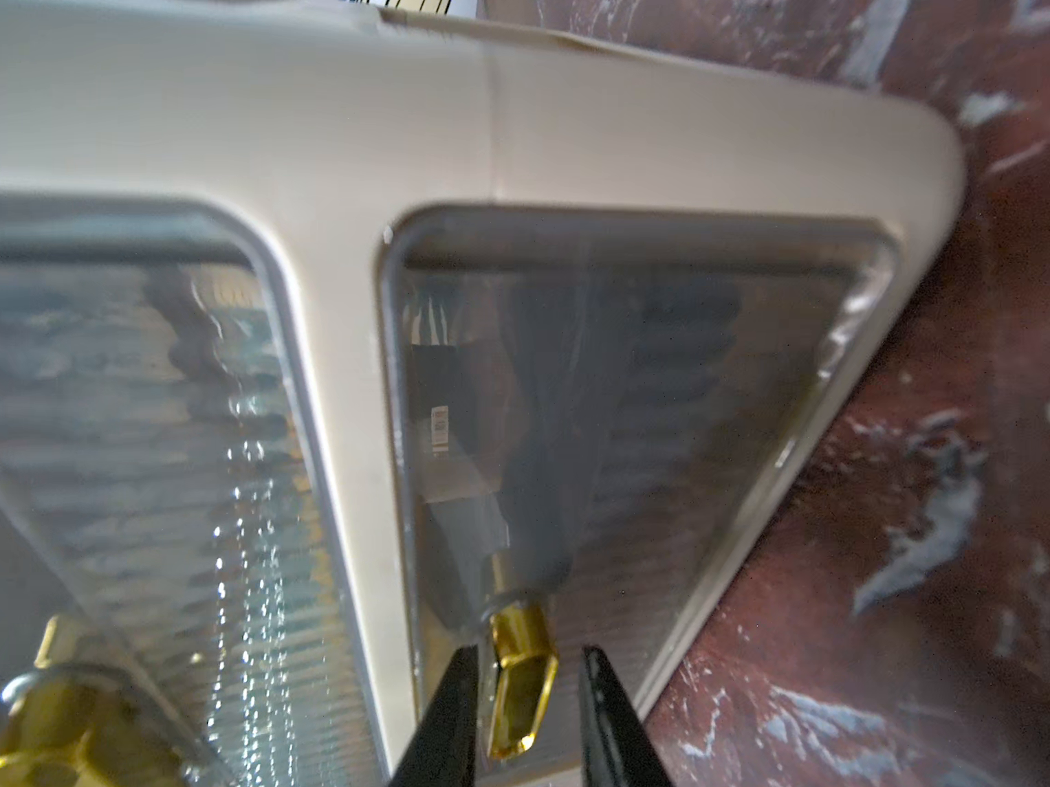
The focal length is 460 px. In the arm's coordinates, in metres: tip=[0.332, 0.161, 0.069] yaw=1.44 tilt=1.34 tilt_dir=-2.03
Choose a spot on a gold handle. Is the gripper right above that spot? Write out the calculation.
Gold handle: pixel (520, 686)
Going straight down, the gripper lands at: (526, 670)
Offset right in the picture: about 0.001 m
Offset up in the picture: about -0.003 m
Picture right, in the arm's axes = (cos(yaw), sin(yaw)) = (cos(1.44), sin(1.44)) = (0.130, 0.991)
Picture up, in the arm's axes = (-sin(yaw), cos(yaw)) = (-0.991, 0.130)
Move = offset right * picture right + offset up * picture up = 0.001 * (0.130, 0.991) + (-0.003) * (-0.991, 0.130) = (0.003, 0.001) m
New position = tip + move = (0.332, 0.161) + (0.003, 0.001) = (0.335, 0.162) m
Length of the move = sqrt(0.003^2 + 0.001^2) = 0.003 m
Lined up (within 0.02 m)? 0.003 < 0.02, so yes
